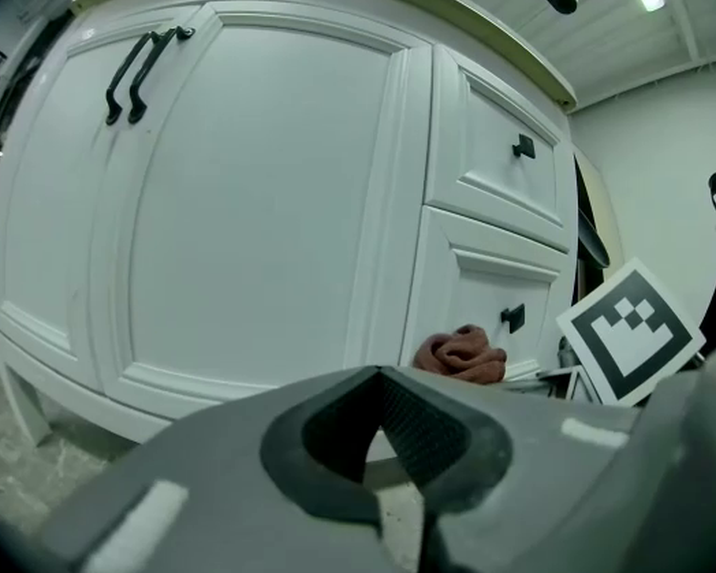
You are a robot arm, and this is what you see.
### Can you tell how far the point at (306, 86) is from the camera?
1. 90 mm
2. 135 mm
2.

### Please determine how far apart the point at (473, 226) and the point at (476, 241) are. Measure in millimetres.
16 mm

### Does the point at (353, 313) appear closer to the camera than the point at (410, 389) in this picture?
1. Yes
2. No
2.

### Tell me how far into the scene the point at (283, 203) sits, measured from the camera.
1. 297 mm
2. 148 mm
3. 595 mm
2.

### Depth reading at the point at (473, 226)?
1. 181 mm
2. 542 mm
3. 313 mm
1.

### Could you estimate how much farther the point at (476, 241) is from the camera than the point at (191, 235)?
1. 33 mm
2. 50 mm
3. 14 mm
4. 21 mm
2.

